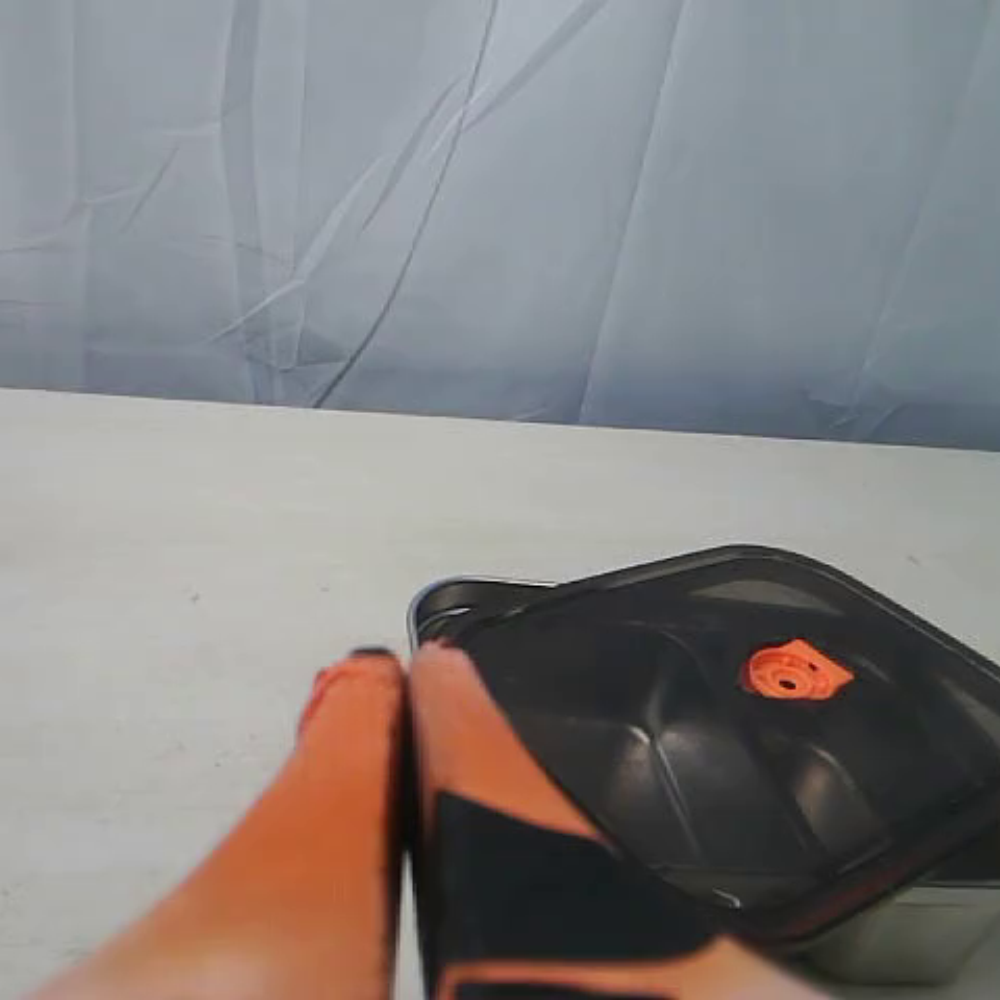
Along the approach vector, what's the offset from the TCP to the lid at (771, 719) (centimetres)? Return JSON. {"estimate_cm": 24.4}
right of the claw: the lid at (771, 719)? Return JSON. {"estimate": true}
